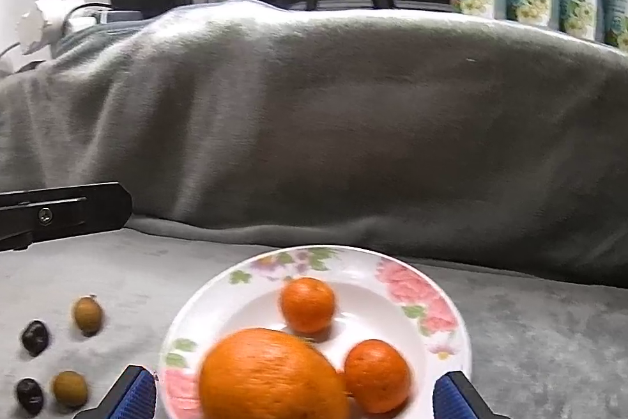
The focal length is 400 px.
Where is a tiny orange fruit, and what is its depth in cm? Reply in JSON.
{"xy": [305, 300], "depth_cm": 24.6}
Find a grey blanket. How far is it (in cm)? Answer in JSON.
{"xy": [404, 133], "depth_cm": 26.4}
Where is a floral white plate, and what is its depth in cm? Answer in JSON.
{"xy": [386, 300], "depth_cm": 25.9}
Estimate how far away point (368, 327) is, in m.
0.26
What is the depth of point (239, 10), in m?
0.27
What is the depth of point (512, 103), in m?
0.22
